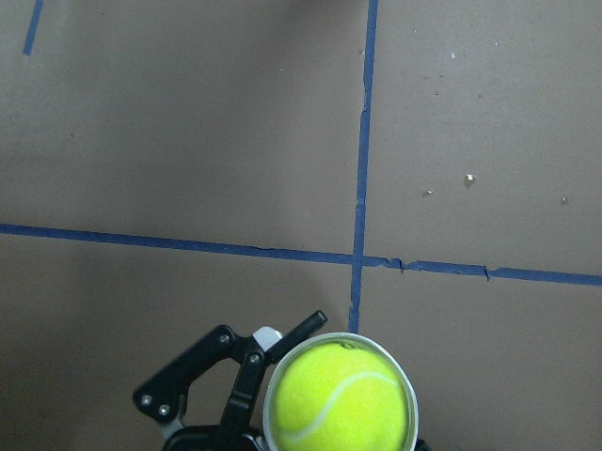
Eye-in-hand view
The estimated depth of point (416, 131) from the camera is 45.9 centimeters.
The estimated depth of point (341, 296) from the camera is 42.9 centimeters.
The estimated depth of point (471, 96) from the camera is 46.3 centimeters.
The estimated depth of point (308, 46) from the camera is 48.6 centimeters.
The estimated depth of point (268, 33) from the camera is 49.2 centimeters.
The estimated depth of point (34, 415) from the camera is 42.3 centimeters.
